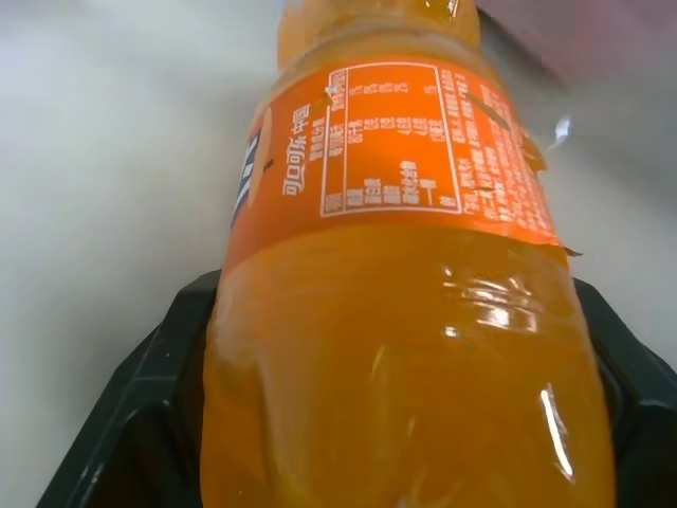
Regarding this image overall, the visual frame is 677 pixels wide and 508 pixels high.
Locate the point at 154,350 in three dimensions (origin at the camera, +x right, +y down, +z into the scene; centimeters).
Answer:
(-2.8, 1.5, 6.3)

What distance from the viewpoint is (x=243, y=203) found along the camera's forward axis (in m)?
0.069

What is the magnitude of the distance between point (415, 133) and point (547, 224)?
0.025 m

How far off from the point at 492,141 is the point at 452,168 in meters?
0.011

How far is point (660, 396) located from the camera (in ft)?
0.192

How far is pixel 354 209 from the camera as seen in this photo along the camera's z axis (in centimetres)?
5.7

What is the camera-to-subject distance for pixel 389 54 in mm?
71

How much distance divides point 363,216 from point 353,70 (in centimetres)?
2.8

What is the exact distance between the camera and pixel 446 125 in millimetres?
63

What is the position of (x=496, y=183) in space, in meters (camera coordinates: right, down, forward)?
(0.023, -0.011, 0.061)

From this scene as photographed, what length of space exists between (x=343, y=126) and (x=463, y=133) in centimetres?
1.8

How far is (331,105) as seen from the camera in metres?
0.065

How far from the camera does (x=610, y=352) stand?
64 mm

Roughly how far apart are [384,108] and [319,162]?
0.013 metres

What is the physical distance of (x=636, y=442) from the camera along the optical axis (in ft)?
0.197

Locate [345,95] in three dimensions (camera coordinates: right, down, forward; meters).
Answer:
(0.001, -0.025, 0.066)

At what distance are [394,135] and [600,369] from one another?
4.8 centimetres

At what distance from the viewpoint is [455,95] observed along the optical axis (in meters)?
0.067
